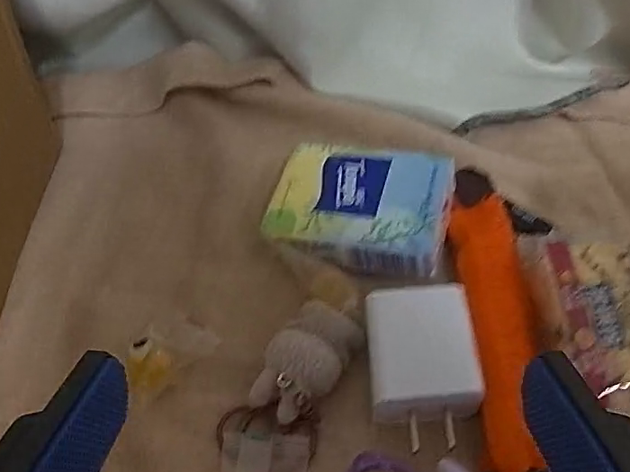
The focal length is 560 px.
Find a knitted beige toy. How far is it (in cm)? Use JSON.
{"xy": [304, 357], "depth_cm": 18.8}
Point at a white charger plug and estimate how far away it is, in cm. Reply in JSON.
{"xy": [423, 352], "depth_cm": 18.4}
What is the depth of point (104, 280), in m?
0.23
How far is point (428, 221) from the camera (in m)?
0.21
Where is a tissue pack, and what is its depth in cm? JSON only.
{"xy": [363, 209], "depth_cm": 22.0}
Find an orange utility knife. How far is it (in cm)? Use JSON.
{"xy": [493, 339], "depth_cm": 18.9}
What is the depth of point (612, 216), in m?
0.25
